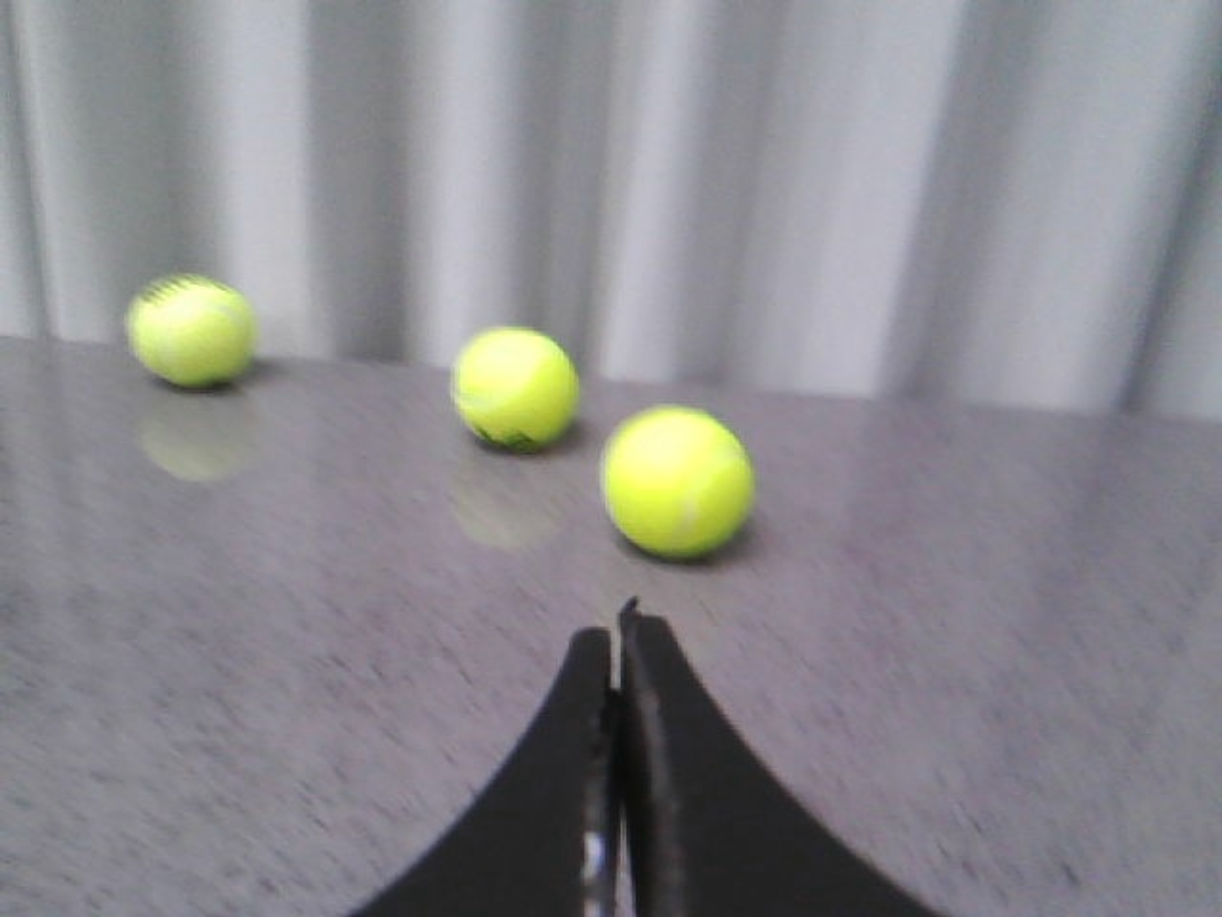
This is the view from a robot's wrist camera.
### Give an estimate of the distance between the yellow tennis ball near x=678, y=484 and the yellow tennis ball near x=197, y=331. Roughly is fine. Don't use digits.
thirty-one centimetres

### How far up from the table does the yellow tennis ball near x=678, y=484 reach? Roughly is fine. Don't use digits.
six centimetres

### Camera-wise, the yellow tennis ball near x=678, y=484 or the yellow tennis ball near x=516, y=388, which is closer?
the yellow tennis ball near x=678, y=484

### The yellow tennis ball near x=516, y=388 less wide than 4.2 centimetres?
no

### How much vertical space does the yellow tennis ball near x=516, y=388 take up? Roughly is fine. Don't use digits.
six centimetres

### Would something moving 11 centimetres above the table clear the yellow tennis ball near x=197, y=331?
yes

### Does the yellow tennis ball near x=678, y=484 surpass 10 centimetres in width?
no

